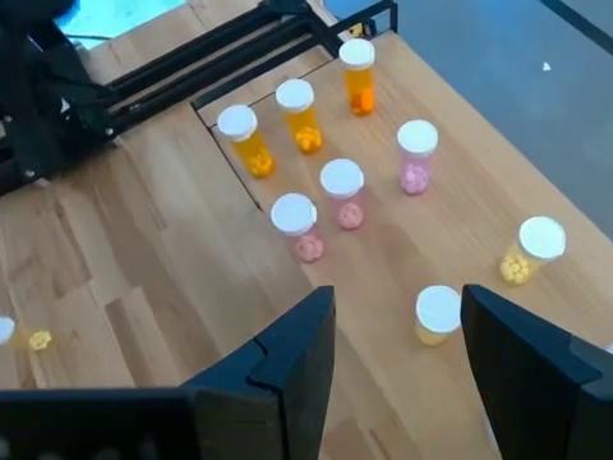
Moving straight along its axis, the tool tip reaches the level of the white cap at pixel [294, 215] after 14.7 cm.
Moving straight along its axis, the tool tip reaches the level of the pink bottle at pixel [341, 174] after 16.5 cm.
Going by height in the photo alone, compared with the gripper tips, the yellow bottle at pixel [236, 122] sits higher.
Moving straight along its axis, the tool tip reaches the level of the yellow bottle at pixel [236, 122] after 20.2 cm.
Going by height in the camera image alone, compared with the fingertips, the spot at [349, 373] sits lower.
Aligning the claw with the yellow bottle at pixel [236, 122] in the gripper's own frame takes 10.2 cm to the left and 2.5 cm up.
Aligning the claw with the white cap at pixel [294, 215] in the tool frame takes 5.5 cm to the left and 2.6 cm down.
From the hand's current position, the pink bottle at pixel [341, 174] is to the left.
